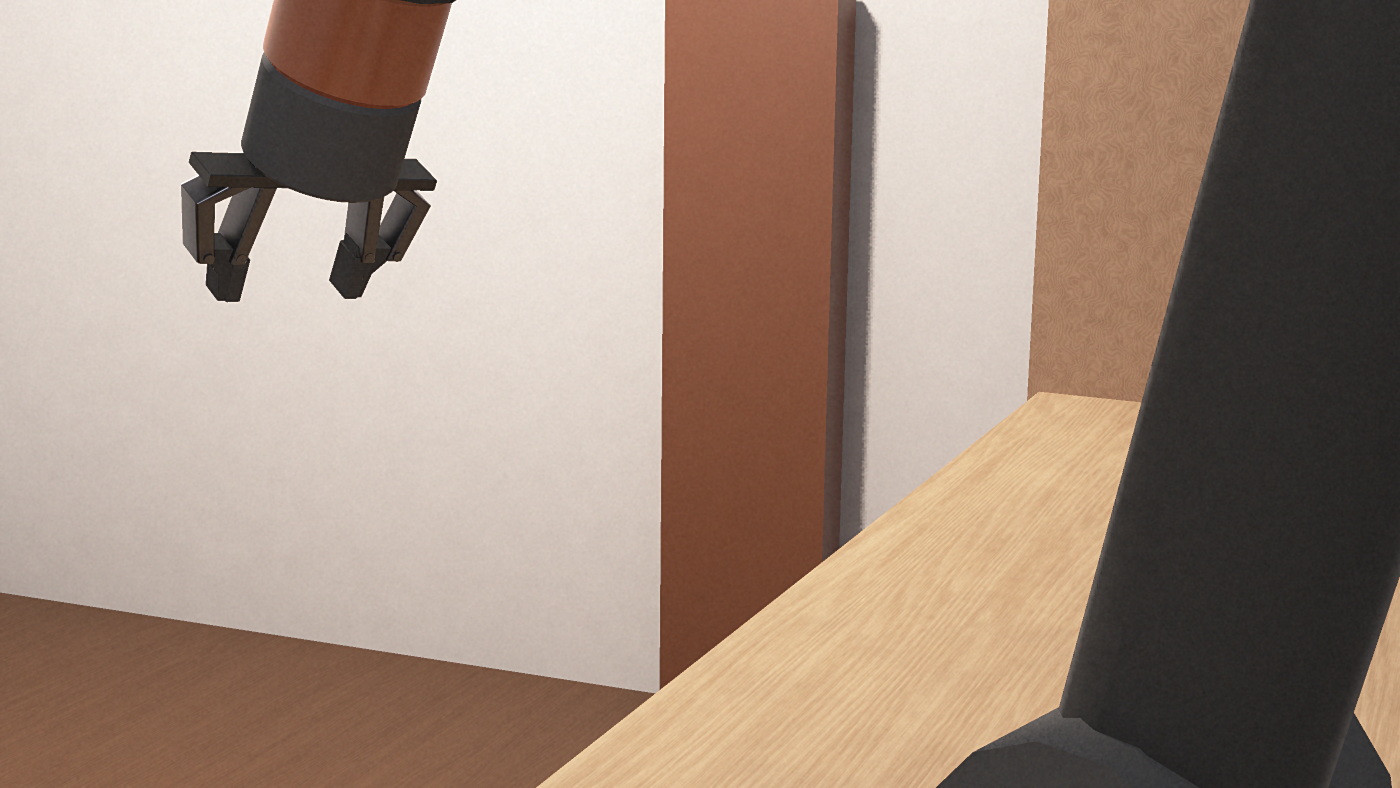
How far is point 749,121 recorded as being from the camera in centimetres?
298.6

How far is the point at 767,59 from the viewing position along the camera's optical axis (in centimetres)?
295.2

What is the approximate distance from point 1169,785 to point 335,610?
3230mm

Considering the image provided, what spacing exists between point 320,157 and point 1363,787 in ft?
1.53

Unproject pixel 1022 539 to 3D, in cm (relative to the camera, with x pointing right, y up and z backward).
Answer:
(24.4, -11.0, -136.5)

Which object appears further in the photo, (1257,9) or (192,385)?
(192,385)

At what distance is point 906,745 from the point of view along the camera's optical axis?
992 millimetres

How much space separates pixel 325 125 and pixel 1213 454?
16.31 inches

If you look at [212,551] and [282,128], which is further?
[212,551]

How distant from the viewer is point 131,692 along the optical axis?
3.35 meters

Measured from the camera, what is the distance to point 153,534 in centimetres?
370.8

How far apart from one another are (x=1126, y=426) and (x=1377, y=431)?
4.225 feet

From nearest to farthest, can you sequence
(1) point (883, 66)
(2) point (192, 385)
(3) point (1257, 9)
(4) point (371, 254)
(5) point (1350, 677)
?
(3) point (1257, 9) → (5) point (1350, 677) → (4) point (371, 254) → (1) point (883, 66) → (2) point (192, 385)

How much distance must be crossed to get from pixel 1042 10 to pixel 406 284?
1275 millimetres

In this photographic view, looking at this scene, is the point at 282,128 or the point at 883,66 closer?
the point at 282,128

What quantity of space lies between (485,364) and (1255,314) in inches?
116.18

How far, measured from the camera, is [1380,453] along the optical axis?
0.46 metres

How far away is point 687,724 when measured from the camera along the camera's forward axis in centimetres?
101.6

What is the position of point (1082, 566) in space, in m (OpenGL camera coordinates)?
(0.277, -0.125, -1.303)

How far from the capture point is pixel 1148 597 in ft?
1.62

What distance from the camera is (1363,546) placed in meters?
0.47

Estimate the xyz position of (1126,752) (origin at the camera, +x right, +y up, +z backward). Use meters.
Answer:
(0.118, -0.099, -0.498)

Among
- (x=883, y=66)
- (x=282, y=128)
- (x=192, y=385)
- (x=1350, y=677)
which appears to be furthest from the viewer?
(x=192, y=385)
